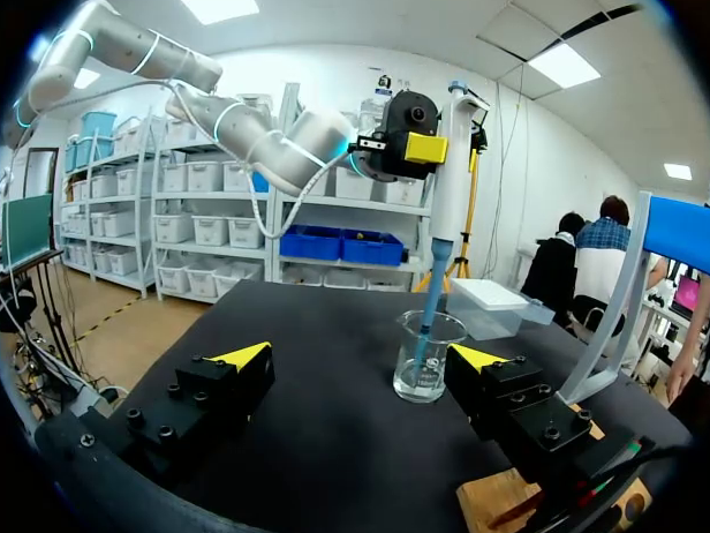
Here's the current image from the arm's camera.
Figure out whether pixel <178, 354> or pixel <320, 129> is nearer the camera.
pixel <178, 354>
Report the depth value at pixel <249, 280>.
50.4 cm
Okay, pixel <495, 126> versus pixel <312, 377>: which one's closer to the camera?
pixel <312, 377>
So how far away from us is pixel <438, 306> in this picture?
47.1 cm
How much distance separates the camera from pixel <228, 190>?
160.1 cm
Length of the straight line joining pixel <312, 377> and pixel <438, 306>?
31.6 cm
